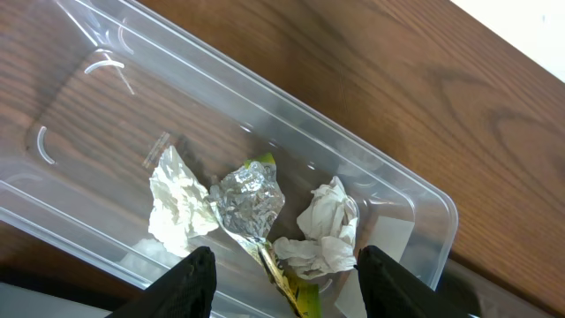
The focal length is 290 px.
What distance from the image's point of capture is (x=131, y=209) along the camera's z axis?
0.241m

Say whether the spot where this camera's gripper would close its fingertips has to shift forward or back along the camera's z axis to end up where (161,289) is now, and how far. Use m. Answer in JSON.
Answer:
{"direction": "back", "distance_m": 0.030}

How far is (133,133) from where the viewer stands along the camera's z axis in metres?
0.249

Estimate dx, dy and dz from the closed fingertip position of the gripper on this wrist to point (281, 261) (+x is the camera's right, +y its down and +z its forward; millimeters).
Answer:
(-2, 51, 145)

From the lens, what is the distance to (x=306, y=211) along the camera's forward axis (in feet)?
0.851

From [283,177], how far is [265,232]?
60 mm

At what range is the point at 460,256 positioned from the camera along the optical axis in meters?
0.304

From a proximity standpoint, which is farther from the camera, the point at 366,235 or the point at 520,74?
the point at 520,74

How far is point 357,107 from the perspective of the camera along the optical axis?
298mm

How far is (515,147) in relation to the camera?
1.102ft

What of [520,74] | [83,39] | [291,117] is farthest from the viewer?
[520,74]

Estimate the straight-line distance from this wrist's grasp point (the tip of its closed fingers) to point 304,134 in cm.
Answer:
12.7

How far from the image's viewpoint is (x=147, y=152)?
0.249m

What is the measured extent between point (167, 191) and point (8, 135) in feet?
0.454

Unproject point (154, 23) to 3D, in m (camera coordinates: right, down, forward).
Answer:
(-0.077, -0.081, 0.169)

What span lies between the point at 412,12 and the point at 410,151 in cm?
16.1

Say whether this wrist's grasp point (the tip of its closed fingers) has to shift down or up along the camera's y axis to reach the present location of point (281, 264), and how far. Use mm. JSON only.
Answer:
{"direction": "down", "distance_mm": 54}

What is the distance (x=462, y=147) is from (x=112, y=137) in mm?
356

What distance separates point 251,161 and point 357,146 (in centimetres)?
10.4

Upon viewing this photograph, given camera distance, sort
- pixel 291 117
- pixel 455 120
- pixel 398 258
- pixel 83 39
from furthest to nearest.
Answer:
pixel 455 120, pixel 83 39, pixel 398 258, pixel 291 117

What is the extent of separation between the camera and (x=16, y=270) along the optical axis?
0.725 ft

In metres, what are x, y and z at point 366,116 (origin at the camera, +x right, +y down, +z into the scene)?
(0.086, -0.045, 0.299)

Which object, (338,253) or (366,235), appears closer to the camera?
(338,253)

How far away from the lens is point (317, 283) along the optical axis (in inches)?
10.42

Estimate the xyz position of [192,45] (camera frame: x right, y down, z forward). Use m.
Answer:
(-0.054, -0.067, 0.167)

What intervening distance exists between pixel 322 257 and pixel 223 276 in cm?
8.8

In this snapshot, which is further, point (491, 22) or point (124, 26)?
point (491, 22)
